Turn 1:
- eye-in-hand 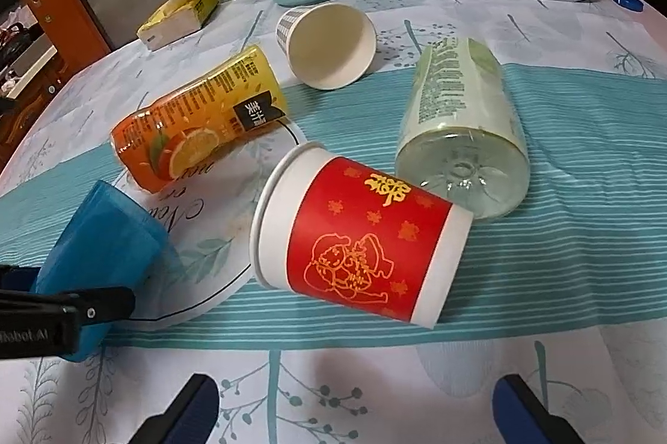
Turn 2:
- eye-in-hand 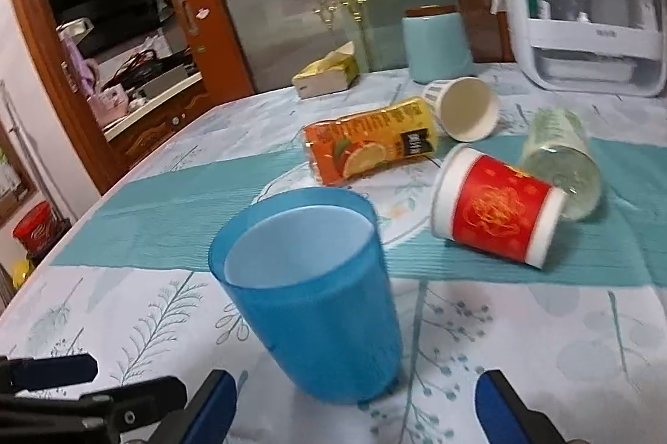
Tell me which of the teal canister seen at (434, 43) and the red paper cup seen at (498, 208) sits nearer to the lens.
the red paper cup
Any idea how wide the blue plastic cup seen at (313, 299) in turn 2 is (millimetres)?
about 59 mm
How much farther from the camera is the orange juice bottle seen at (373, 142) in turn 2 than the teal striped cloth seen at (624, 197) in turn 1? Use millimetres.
148 mm
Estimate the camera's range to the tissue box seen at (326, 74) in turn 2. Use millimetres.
about 597 mm
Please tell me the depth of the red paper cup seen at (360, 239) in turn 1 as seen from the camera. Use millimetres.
about 130 mm
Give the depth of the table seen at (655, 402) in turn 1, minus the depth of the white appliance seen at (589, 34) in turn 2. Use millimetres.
-223 mm
